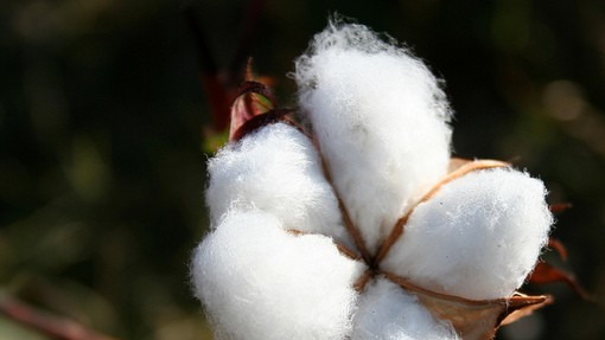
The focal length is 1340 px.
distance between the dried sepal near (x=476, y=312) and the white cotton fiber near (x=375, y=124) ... 1.7 inches
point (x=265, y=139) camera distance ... 10.7 inches
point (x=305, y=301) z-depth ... 10.0 inches
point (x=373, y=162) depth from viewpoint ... 10.8 inches
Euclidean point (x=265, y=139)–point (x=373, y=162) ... 0.9 inches
